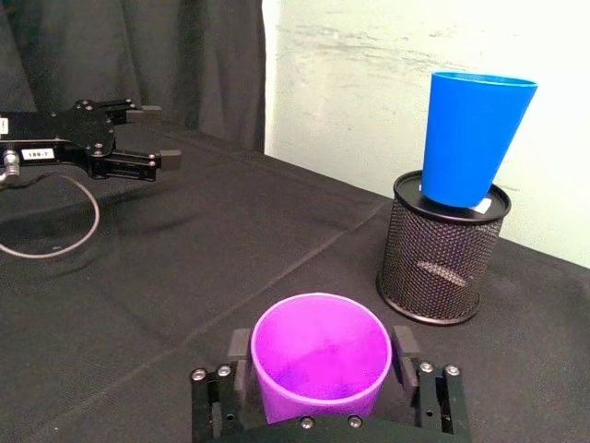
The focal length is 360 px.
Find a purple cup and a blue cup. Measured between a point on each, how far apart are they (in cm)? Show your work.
Purple cup: pixel (320, 348), depth: about 17.3 cm
Blue cup: pixel (476, 111), depth: about 20.8 cm
Offset in the image plane: about 15.5 cm
Depth offset = 20.8 - 17.3 = 3.5 cm
Distance = sqrt(offset in the image plane^2 + depth offset^2) = sqrt(15.5^2 + 3.5^2) = 15.9 cm
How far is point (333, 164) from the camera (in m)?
0.913
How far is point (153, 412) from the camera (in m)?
0.215
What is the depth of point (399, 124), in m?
0.760
